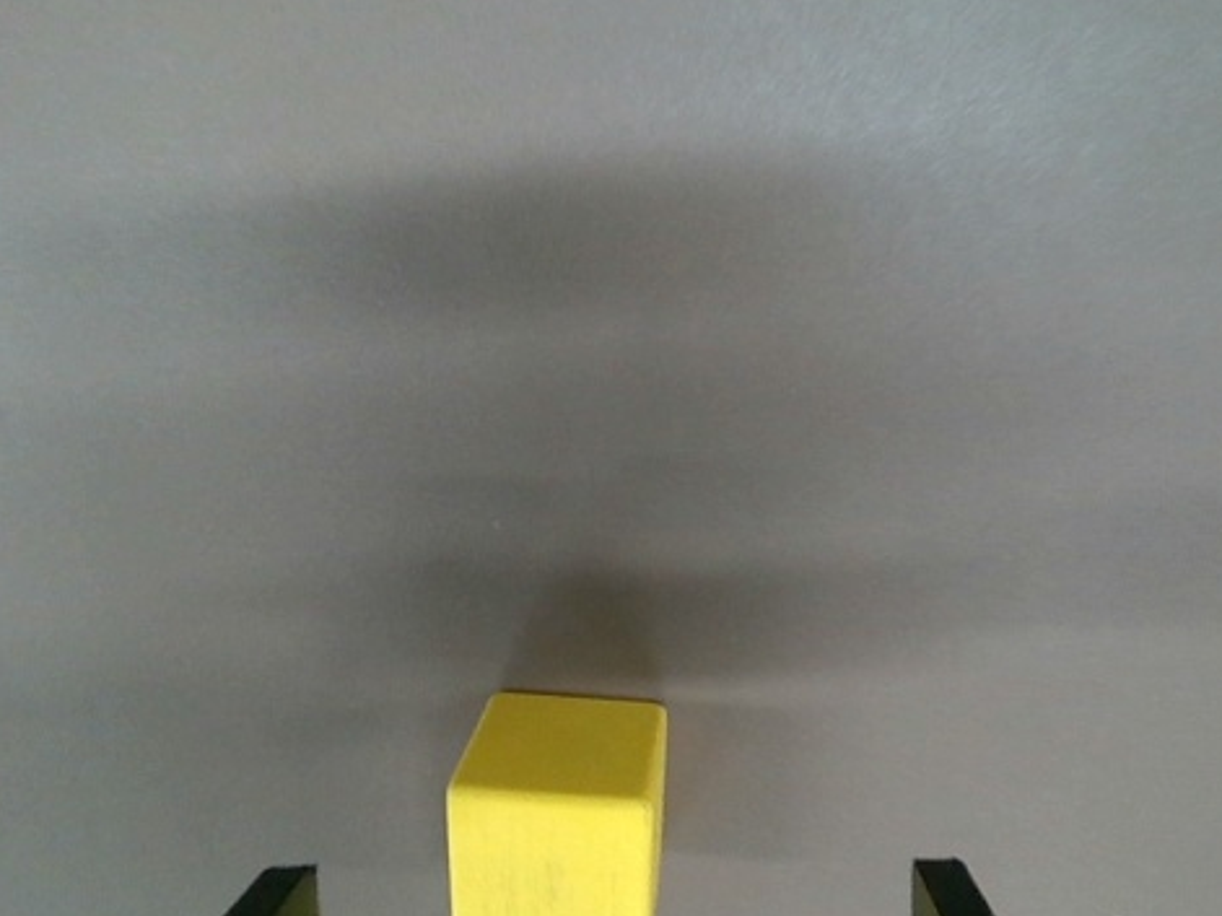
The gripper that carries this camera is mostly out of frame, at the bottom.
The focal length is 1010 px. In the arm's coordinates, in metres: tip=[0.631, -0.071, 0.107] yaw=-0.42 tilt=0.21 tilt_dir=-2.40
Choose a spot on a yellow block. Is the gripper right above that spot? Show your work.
Yellow block: pixel (559, 784)
Where the gripper would land: (674, 609)
Offset right in the image ≈ -0.025 m
Offset up in the image ≈ -0.028 m
Image right, in the arm's axes = (cos(yaw), sin(yaw)) = (cos(-0.42), sin(-0.42)) = (0.913, -0.408)
Image up, in the arm's axes = (-sin(yaw), cos(yaw)) = (0.408, 0.913)
Move = offset right * image right + offset up * image up = -0.025 * (0.913, -0.408) + (-0.028) * (0.408, 0.913) = (-0.034, -0.015) m
New position = tip + move = (0.631, -0.071) + (-0.034, -0.015) = (0.597, -0.086) m
Distance to move = sqrt((-0.034)^2 + (-0.015)^2) = 0.037 m
Lined up (within 0.02 m)? 0.037 >= 0.02, so no
